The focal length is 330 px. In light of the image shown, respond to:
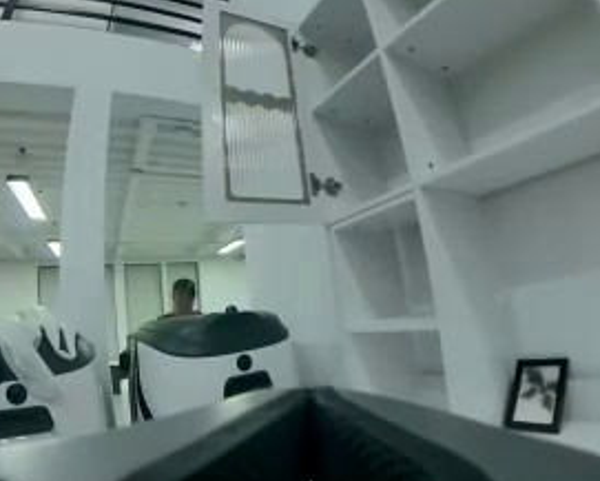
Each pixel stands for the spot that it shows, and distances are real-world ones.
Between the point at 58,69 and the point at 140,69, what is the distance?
49.2 centimetres

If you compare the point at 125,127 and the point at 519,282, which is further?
the point at 125,127

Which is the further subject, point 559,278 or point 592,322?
point 559,278

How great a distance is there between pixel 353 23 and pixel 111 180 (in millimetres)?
3204

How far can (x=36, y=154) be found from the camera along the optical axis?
258.4 cm

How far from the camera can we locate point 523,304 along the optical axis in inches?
25.62

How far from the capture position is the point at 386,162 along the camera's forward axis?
976 millimetres

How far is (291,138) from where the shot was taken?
0.830 meters

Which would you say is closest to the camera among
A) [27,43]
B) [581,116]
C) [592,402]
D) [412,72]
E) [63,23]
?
[581,116]

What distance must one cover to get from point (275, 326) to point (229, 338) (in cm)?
19.6

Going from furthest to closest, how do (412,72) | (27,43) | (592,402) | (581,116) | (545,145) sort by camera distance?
(27,43) → (412,72) → (592,402) → (545,145) → (581,116)

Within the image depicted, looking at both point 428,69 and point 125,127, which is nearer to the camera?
point 428,69

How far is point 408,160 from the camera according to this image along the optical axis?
603mm

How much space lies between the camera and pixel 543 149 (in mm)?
462

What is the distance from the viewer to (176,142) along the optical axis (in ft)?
8.837

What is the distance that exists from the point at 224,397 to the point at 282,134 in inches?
31.38

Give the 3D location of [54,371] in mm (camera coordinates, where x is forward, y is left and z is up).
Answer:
(742, 644, -349)

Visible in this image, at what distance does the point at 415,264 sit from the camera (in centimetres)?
89.6

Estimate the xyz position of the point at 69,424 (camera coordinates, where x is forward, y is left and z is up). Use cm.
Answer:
(76.6, 63.6, -51.6)

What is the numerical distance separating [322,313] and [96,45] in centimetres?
203.2

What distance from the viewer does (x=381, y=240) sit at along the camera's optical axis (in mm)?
896

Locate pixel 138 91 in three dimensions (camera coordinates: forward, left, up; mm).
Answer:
(1796, 982, 886)

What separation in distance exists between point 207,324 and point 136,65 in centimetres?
170.6
